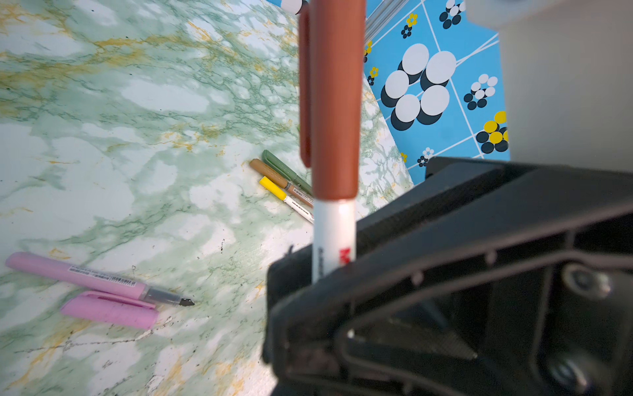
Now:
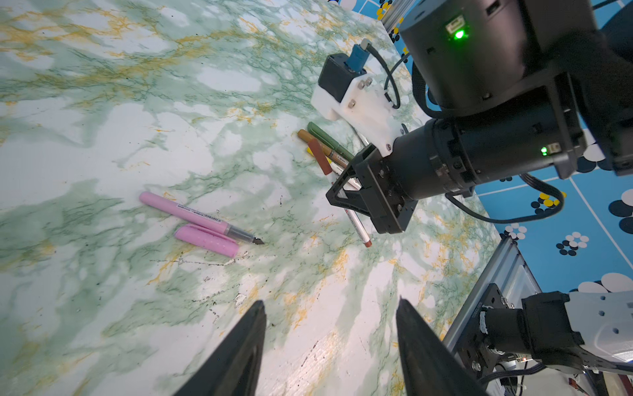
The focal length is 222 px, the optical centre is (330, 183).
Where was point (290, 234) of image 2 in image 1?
[230, 287]
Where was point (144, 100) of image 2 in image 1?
[34, 120]
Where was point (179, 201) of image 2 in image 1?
[75, 260]
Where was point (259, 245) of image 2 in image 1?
[188, 307]
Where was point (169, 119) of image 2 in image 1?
[72, 146]
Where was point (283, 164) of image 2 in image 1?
[228, 200]
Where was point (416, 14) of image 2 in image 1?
moved
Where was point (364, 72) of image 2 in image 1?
moved
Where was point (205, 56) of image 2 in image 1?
[136, 66]
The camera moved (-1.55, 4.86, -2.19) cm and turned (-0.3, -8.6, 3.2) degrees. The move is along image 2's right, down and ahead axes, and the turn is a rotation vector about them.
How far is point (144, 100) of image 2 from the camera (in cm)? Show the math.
Same point in image 1: (34, 120)
Lens distortion: small
With the camera's turn undone = (34, 120) rotated by (0.3, 8.6, -3.2) degrees = (109, 142)
Disparity in y = 142 - 100 = 42 px
Pixels from centre = 142 - 183 = -41 px
Depth = (focal length × move down - pixels from centre × move ahead) / disparity = (222 × 4.86 - (-41) × (-2.19)) / 42 = (1078.92 - 89.79) / 42 = 989.13 / 42 = 23.6 cm
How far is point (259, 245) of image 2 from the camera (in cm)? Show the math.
Same point in image 1: (188, 307)
Lens distortion: small, but non-square pixels can throw off triangulation
Depth ≈ 25.2 cm
